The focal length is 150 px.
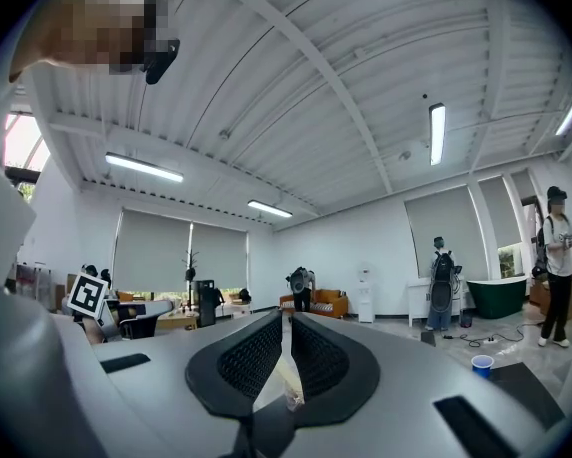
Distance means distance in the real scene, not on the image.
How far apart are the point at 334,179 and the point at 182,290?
166.32 inches

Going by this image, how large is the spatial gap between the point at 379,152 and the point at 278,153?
160.0cm

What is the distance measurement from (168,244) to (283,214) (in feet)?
9.48

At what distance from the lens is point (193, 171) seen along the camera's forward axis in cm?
230.4

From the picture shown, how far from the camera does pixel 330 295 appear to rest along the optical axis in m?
3.32

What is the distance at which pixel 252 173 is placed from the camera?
2552 millimetres

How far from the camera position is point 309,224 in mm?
4432

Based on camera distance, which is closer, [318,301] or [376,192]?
[376,192]

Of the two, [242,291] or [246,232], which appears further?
[246,232]

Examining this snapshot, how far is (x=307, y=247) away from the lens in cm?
431.6

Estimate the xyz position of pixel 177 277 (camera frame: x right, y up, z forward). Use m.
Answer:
(-2.611, -1.136, 3.050)

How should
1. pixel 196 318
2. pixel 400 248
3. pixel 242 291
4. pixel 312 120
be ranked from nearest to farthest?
1. pixel 312 120
2. pixel 196 318
3. pixel 400 248
4. pixel 242 291

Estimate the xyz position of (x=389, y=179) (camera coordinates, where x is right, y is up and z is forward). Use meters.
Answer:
(2.146, 1.055, 2.712)

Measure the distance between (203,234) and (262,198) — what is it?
1899 mm

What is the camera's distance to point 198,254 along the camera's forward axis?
11.644 ft

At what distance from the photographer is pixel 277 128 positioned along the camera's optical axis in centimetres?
171.3

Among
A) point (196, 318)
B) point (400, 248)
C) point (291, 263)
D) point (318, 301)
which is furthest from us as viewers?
point (291, 263)

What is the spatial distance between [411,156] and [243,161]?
2.83m

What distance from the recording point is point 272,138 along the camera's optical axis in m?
1.86

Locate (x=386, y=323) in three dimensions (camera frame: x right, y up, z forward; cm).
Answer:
(196.6, -182.0, 228.7)

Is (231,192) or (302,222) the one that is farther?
(302,222)

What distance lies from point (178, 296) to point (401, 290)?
4.98 meters

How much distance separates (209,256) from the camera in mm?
3733
